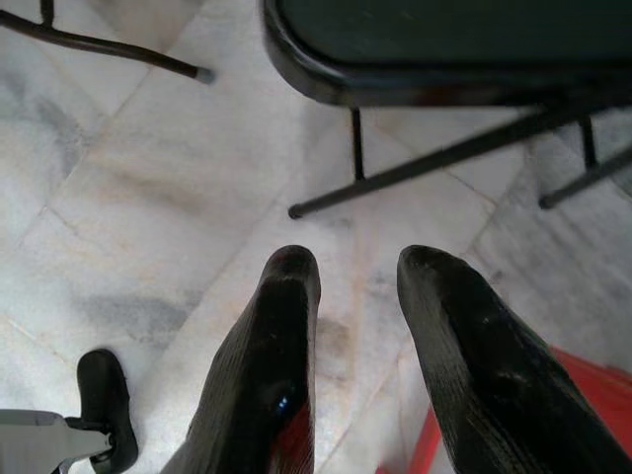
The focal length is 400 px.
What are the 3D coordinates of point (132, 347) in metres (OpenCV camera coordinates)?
(-0.297, 0.183, 0.638)

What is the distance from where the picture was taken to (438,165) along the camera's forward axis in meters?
0.39

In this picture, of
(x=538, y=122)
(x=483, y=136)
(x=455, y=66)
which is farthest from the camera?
(x=483, y=136)

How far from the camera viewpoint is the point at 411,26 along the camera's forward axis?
254 millimetres

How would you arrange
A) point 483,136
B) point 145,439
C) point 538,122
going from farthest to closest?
1. point 145,439
2. point 483,136
3. point 538,122

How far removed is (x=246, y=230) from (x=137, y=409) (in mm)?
331

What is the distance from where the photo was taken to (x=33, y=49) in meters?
0.69

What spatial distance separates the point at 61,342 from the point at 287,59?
62.0 cm

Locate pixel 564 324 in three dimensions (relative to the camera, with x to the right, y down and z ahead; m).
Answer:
(0.402, 0.149, 0.651)

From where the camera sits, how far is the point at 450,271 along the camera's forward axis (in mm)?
80

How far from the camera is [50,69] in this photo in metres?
0.69

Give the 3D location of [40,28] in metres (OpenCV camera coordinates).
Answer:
(-0.378, -0.279, 0.542)

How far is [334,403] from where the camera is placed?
634 mm

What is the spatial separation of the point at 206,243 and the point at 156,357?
19.9 centimetres

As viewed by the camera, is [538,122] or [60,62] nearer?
[538,122]

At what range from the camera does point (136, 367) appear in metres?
0.64

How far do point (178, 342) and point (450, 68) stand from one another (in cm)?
56.7

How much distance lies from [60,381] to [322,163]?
549 millimetres

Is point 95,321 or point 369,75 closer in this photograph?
point 369,75

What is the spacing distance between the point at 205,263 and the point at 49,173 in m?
0.31

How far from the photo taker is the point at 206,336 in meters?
0.64

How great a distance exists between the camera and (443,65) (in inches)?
9.97

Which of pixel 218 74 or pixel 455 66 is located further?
pixel 218 74
